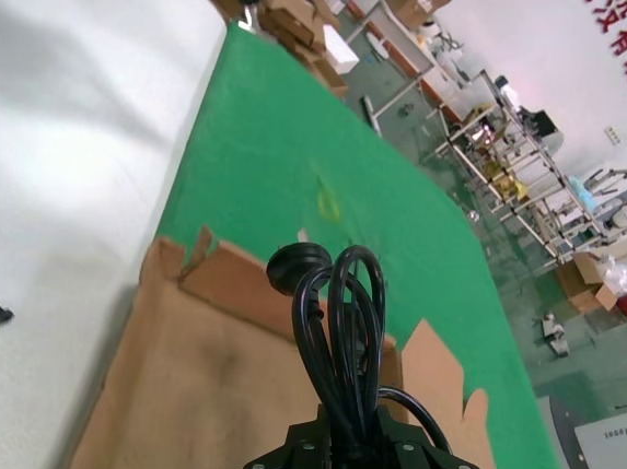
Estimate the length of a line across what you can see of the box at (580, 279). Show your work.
True size ≈ 59.4 cm
Edge pixels: (570, 261), (597, 307)
Apparent size = √((597 − 570)² + (307 − 261)²) = 53 px
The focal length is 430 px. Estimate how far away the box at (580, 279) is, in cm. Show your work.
Depth = focal length × true size / apparent size = 430 × 59.4 / 53 = 481.9 cm
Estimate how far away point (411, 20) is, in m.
2.46
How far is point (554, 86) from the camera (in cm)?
492.2
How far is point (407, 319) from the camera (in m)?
0.50
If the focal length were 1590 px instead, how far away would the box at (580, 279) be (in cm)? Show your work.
Depth = focal length × true size / apparent size = 1590 × 59.4 / 53 = 1782.0 cm
